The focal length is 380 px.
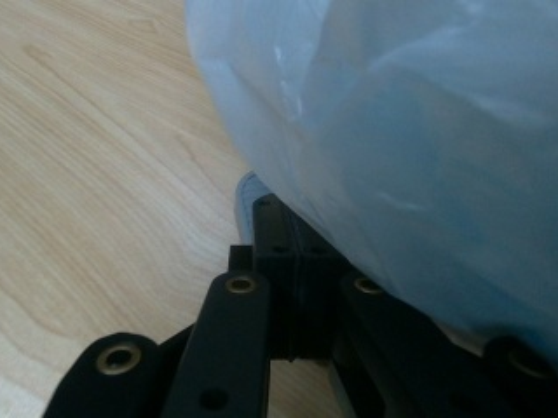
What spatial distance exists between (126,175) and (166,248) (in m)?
0.043

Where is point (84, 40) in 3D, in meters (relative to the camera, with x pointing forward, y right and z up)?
(0.216, -0.116, 0.101)

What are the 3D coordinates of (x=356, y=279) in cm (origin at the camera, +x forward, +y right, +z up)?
(7.9, 1.6, -1.4)

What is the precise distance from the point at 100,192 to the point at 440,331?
0.486 feet

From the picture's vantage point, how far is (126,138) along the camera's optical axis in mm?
180

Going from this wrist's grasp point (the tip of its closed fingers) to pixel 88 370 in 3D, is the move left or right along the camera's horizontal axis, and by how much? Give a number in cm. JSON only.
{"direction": "left", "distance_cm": 2.6}

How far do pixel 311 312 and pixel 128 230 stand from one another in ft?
0.336

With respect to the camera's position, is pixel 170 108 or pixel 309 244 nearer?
pixel 309 244

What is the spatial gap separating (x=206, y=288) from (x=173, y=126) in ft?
0.288

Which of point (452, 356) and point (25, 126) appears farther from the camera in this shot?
point (25, 126)

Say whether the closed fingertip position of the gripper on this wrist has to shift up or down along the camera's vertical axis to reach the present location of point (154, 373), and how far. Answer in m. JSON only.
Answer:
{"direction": "down", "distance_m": 0.018}

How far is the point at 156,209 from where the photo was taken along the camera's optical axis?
162mm

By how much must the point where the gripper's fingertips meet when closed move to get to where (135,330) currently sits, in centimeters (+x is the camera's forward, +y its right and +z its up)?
(2.2, -5.1, -3.8)

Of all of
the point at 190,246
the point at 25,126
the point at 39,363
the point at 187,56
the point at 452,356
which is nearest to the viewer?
the point at 452,356

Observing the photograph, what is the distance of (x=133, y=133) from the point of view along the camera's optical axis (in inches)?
7.19

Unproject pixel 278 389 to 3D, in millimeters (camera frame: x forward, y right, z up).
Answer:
(130, -1, -62)

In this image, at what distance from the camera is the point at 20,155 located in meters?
0.169

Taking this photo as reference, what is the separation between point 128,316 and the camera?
137mm

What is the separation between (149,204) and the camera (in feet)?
0.533

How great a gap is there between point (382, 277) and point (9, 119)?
0.196 m

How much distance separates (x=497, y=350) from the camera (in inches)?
2.52

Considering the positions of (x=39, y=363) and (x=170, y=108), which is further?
(x=170, y=108)

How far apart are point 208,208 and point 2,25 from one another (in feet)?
0.610

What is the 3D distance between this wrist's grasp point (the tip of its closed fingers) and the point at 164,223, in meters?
0.066

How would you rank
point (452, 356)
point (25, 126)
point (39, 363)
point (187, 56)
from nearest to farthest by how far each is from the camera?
point (452, 356) < point (39, 363) < point (25, 126) < point (187, 56)

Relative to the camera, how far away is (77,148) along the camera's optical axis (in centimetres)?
17.4

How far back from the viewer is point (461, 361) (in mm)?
57
